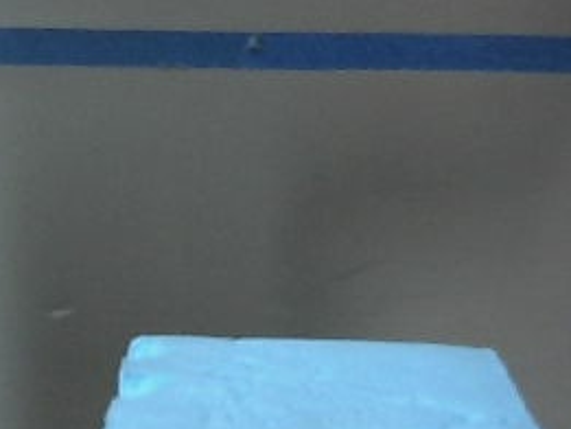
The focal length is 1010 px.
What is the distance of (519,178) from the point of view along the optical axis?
0.926 ft

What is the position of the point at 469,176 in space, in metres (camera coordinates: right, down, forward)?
(0.050, -0.011, 0.281)

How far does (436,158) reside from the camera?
28.0 centimetres

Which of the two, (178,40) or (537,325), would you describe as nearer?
(178,40)

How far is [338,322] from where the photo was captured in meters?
0.286

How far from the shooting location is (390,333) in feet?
0.942

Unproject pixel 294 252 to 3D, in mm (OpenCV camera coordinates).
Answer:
(2, 11, 281)

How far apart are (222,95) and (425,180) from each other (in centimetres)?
6.0

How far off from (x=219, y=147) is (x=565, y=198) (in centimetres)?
9.6

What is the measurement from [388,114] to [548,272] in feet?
0.208

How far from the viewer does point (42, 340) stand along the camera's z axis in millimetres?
280

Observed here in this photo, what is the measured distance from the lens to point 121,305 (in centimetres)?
28.0

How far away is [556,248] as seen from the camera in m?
0.287

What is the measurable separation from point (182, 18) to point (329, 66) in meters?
0.041

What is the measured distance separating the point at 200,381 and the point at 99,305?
0.139m

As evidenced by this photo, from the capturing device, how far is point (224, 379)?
5.83 inches

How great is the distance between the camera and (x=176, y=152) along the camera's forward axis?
27.4cm

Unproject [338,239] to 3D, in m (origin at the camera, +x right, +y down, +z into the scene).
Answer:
(0.014, 0.007, 0.282)

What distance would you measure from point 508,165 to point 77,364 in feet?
0.431
